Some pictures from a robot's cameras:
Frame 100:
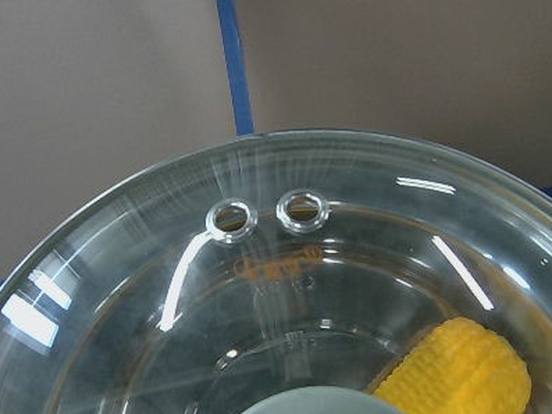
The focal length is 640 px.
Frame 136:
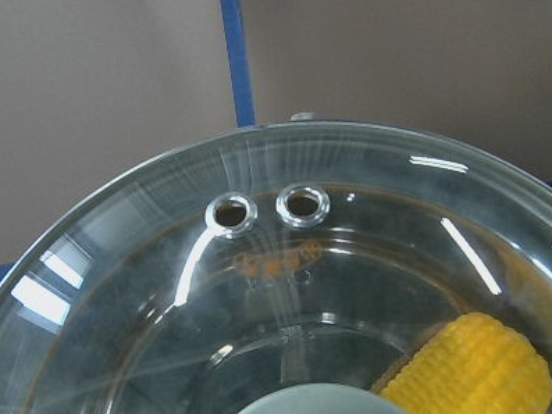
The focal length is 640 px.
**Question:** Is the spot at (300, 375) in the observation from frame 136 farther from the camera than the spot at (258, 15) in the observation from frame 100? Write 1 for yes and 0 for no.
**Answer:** 0

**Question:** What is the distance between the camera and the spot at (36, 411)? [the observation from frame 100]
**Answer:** About 227 mm.

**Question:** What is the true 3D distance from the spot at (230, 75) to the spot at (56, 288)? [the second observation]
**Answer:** About 182 mm.

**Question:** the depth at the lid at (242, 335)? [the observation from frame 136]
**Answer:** About 259 mm.

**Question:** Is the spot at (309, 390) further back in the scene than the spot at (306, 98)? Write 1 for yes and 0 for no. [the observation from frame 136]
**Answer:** 0

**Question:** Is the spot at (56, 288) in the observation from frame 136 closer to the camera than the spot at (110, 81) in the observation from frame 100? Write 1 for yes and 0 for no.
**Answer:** 1

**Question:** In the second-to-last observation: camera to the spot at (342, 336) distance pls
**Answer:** About 273 mm.

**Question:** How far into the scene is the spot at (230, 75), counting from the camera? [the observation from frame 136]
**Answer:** About 366 mm.

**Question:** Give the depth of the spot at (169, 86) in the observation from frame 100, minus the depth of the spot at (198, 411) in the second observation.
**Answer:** 131 mm.

